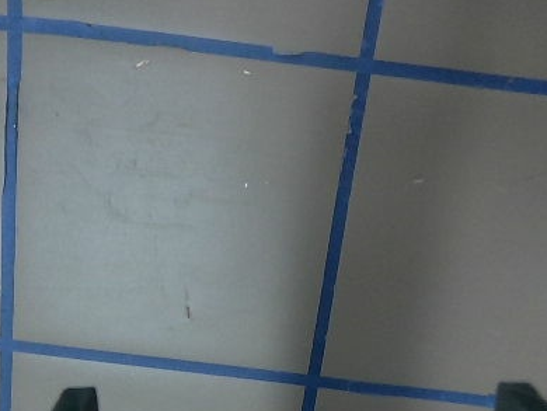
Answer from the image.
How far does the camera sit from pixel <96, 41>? 44.7 centimetres
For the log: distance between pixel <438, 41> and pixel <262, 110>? 12.6 centimetres
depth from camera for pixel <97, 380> 50.1 centimetres
